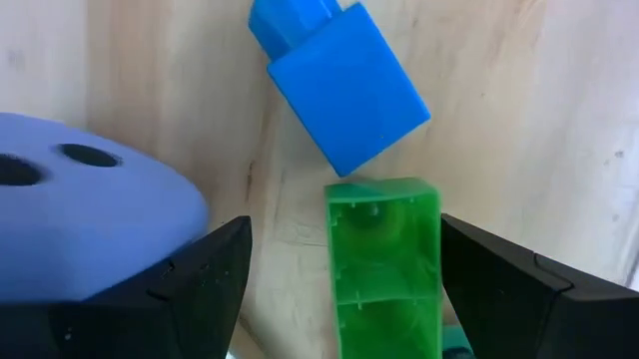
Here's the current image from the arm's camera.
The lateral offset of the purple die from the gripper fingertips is 0.059 m left.
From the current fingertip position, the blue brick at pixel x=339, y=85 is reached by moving 0.004 m left, 0.048 m up and 0.003 m back.
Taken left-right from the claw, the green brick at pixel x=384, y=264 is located 0.010 m right.
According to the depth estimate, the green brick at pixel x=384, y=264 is 0.097 m from the camera.
